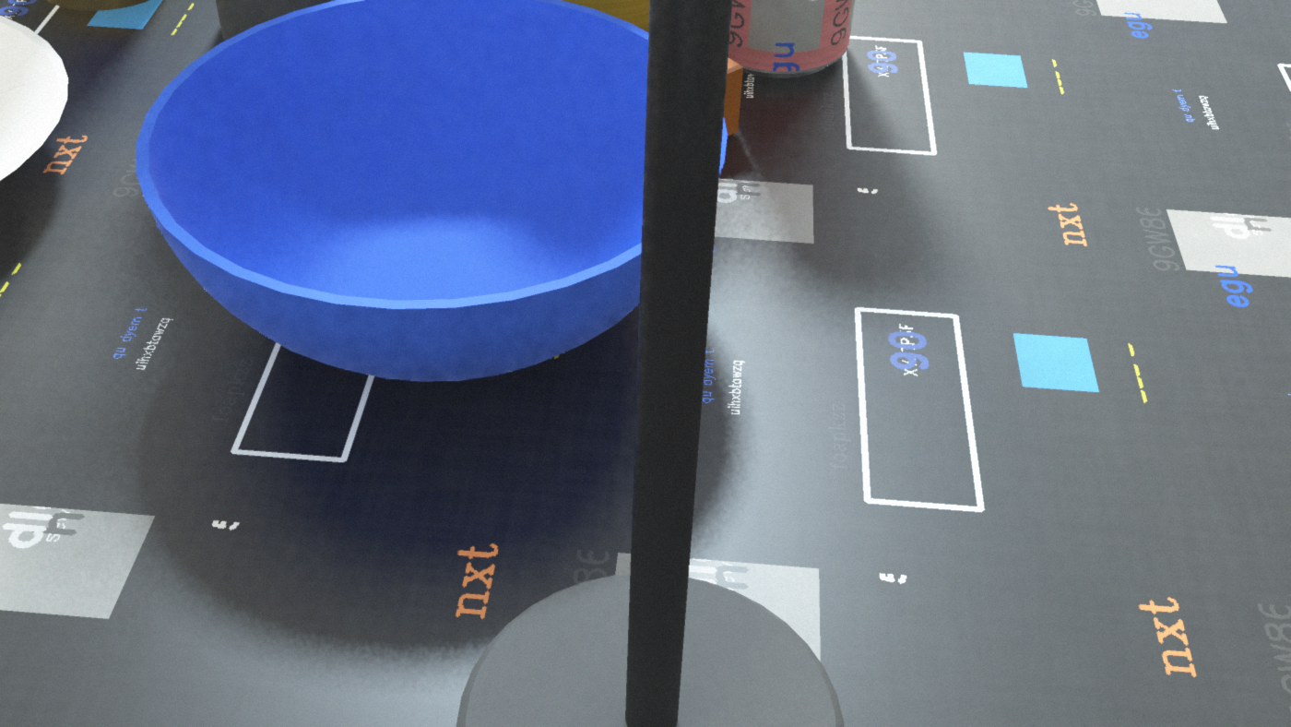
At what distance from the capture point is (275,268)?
392 mm

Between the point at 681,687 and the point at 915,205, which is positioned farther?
the point at 915,205

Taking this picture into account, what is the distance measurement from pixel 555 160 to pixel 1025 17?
21.2cm

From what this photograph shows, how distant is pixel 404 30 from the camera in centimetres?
42.6

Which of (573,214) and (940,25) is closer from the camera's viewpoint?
(573,214)

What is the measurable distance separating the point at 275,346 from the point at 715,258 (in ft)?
0.418

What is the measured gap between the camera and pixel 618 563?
33.1 cm

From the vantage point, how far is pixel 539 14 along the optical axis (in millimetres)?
422

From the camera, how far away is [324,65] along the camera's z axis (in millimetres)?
419

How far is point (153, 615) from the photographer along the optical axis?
0.316 m

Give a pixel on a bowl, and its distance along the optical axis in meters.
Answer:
(411, 181), 0.430 meters

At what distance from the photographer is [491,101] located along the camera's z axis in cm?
43.3

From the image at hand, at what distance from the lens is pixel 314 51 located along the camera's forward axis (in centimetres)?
41.7

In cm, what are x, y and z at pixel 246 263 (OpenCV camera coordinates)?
(-10.7, -2.7, 38.4)

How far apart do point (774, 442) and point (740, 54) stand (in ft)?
0.589

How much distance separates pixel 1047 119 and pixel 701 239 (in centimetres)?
31.1

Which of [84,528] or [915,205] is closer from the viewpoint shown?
[84,528]

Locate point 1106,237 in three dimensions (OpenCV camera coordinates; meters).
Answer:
(0.139, -0.038, 0.432)
